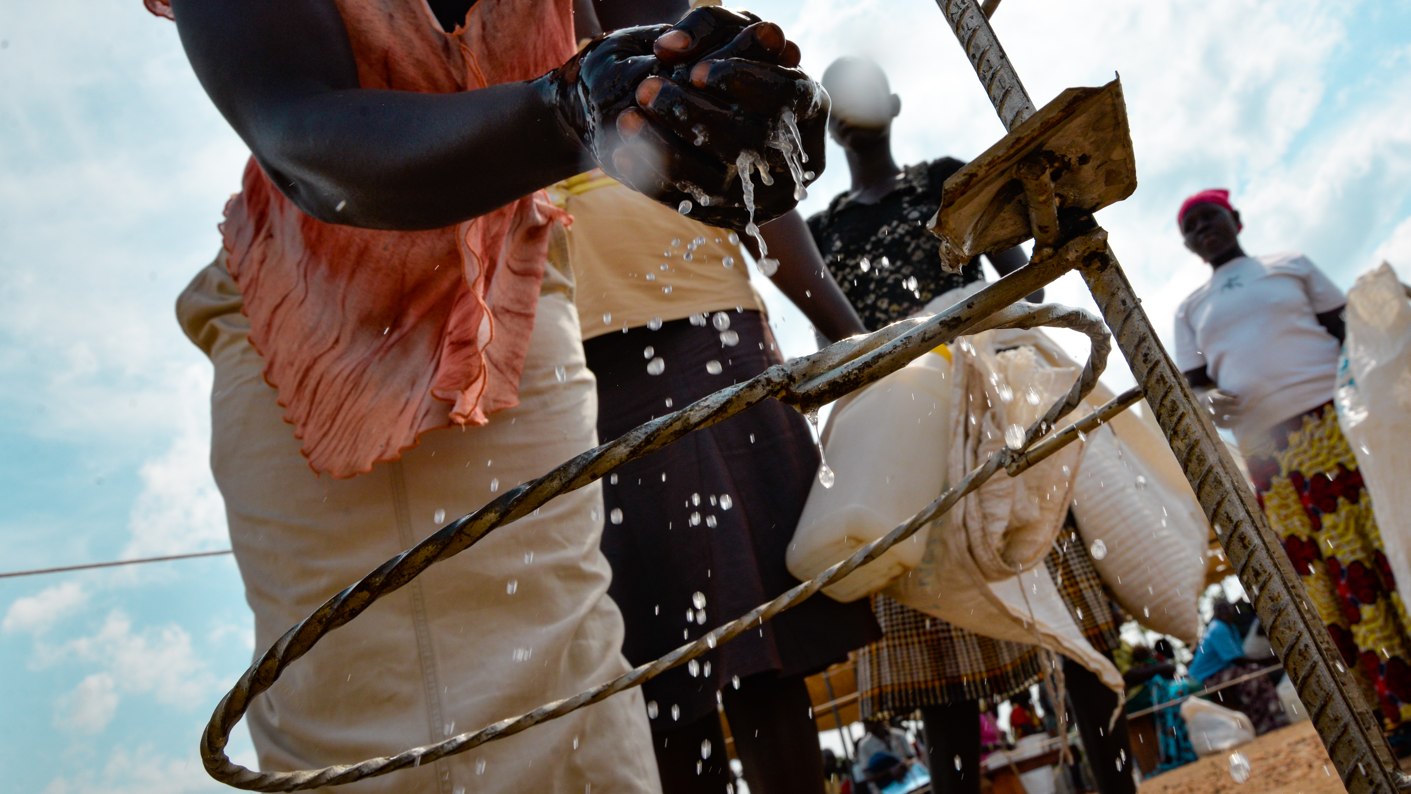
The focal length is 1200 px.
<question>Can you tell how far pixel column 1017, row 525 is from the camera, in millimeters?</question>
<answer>approximately 2063 millimeters</answer>
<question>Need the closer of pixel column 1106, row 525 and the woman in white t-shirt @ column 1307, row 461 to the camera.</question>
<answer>pixel column 1106, row 525</answer>
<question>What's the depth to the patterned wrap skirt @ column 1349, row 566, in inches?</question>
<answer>approximately 114.6 inches</answer>
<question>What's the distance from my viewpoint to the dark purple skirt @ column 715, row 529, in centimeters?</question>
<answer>approximately 197.8 centimeters</answer>
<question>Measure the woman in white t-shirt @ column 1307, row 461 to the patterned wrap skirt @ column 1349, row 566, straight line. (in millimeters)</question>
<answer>approximately 265 millimeters</answer>
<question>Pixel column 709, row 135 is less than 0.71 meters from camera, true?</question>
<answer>no</answer>
